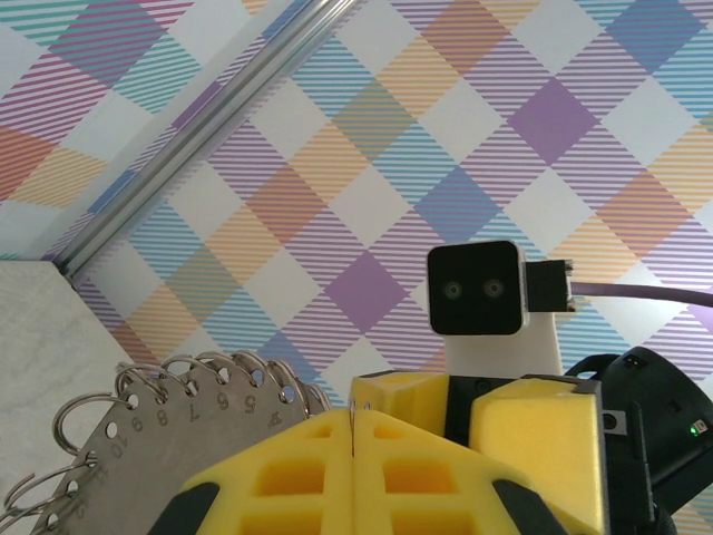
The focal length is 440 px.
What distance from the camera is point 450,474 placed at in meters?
0.068

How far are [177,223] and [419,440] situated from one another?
66.2 centimetres

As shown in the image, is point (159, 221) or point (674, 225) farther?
point (159, 221)

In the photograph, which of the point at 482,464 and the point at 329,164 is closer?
the point at 482,464

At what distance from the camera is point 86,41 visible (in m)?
0.414

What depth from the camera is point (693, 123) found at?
0.580 meters

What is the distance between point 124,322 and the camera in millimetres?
679

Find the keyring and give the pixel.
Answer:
(145, 446)

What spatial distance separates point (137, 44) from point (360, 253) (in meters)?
0.369

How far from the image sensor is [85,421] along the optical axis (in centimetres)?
46.0

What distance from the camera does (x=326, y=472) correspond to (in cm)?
6.7

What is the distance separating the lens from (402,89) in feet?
2.058

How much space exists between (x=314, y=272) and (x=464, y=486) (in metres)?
0.588

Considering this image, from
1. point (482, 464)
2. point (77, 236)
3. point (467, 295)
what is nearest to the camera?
point (482, 464)

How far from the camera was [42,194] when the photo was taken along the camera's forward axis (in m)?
0.529

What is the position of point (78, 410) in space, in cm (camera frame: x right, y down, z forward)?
(-29.0, 15.2, 46.3)

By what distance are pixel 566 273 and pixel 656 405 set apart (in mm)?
88

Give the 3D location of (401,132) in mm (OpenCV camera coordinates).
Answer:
(74, -197, 629)
